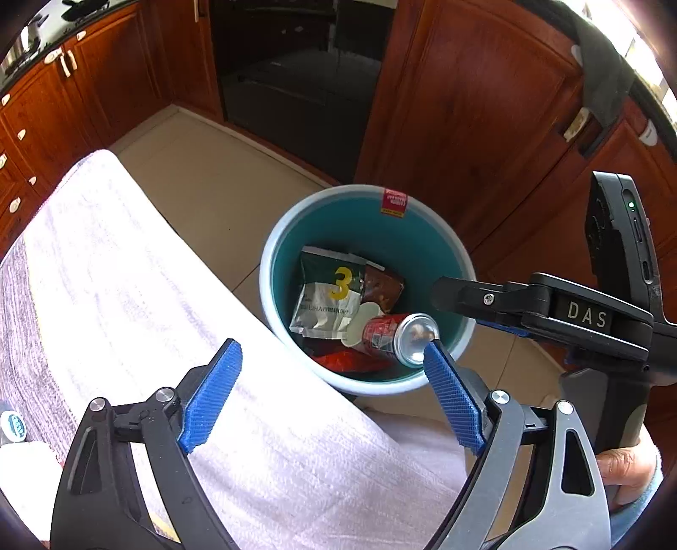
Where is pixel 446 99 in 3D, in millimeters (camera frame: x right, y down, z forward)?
(204, -310, 349)

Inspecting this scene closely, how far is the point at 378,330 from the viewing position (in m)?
0.280

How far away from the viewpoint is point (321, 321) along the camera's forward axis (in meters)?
0.352

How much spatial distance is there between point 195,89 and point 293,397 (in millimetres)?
1159

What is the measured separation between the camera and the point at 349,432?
0.143 meters

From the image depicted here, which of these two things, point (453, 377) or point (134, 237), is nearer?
point (453, 377)

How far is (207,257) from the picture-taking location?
27.62 inches

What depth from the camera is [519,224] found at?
43.2 centimetres

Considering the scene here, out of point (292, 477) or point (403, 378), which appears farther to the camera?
point (403, 378)

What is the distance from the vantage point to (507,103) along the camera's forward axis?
28.0 cm

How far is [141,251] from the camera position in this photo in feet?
0.584

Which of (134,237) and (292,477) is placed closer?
(292,477)

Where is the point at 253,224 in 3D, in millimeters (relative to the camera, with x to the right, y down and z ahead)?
(-237, -155, 759)

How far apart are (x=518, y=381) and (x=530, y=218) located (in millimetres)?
550

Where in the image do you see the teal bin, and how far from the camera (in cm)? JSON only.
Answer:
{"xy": [271, 254], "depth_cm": 24.5}

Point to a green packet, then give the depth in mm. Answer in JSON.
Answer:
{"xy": [328, 292], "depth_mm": 361}

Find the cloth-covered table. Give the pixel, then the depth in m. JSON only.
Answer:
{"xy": [127, 275], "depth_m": 0.167}

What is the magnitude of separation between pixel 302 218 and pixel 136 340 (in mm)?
206

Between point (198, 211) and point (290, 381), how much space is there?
77.9 cm

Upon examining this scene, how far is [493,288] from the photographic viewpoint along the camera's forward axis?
0.108 m
